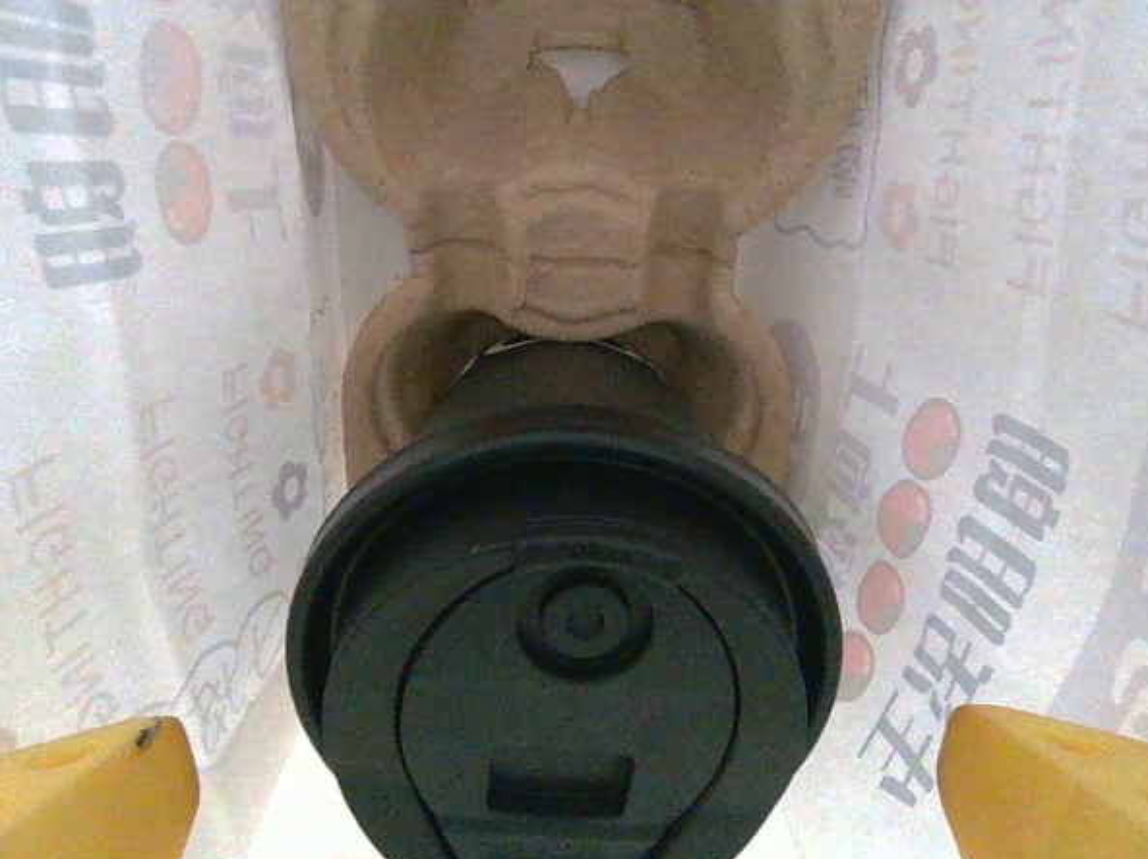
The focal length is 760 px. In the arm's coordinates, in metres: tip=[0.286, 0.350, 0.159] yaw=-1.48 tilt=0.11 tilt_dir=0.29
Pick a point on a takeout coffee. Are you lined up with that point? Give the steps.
Takeout coffee: pixel (568, 668)
Going straight down, the gripper lands at: (569, 706)
Error right in the picture: about 0.000 m
Error up in the picture: about 0.005 m
Picture right, in the arm's axes = (cos(yaw), sin(yaw)) = (cos(-1.48), sin(-1.48)) = (0.091, -0.996)
Picture up, in the arm's axes = (-sin(yaw), cos(yaw)) = (0.996, 0.091)
Move = error right * picture right + error up * picture up = 0.000 * (0.091, -0.996) + 0.005 * (0.996, 0.091) = (0.005, 0.000) m
Target = tip + move = (0.286, 0.350) + (0.005, 0.000) = (0.291, 0.350) m
Length of the move = sqrt(0.005^2 + 0.000^2) = 0.005 m
Lined up (within 0.02 m)? 0.005 < 0.02, so yes
